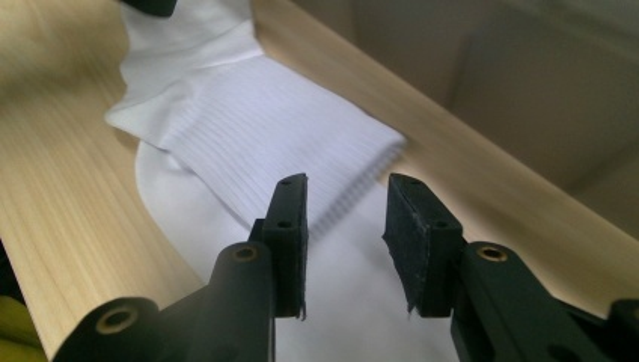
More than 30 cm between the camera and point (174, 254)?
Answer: No
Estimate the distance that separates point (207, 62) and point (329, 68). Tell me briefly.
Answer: roughly 7.1 cm
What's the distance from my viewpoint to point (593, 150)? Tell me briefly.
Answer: Approximately 10.3 cm.
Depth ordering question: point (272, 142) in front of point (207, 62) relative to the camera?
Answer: Yes
